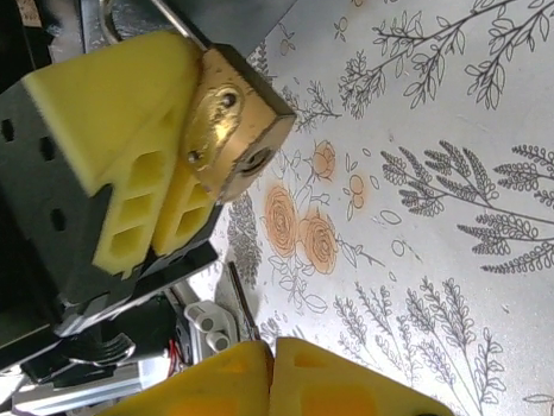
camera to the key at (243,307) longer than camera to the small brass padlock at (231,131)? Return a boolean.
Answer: true
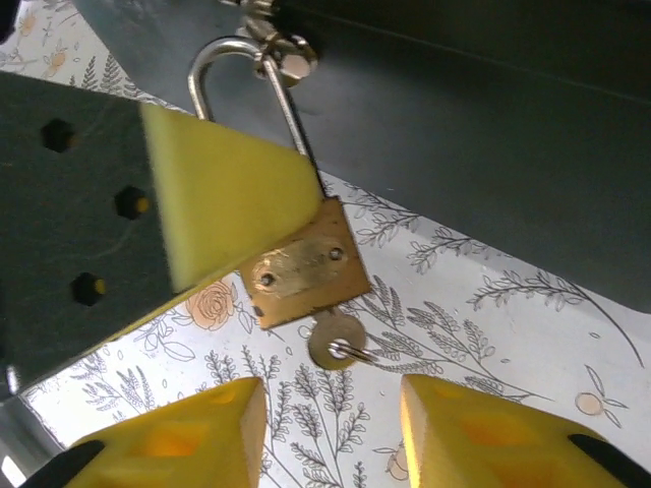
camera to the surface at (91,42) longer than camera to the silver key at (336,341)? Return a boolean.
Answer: true
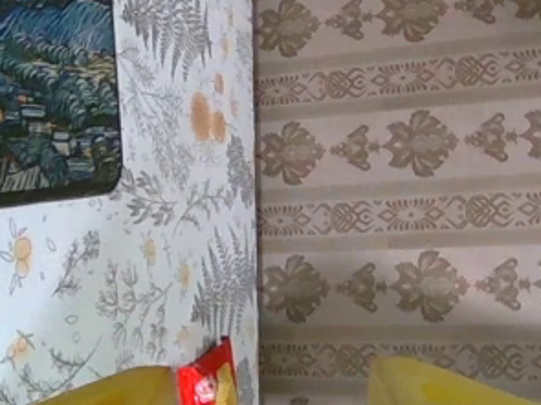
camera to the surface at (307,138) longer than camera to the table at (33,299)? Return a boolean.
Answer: true
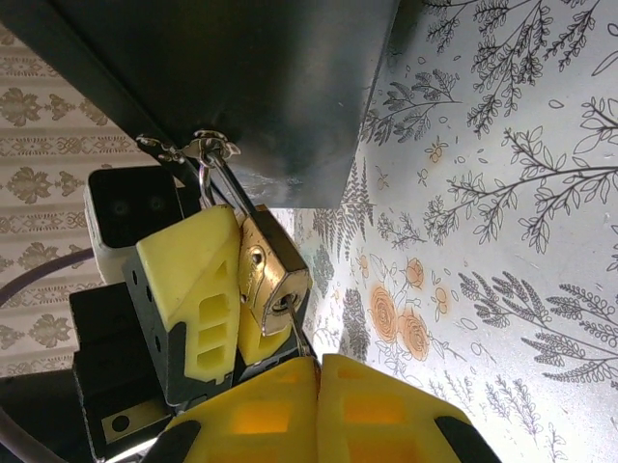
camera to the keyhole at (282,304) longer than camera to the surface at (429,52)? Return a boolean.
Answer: false
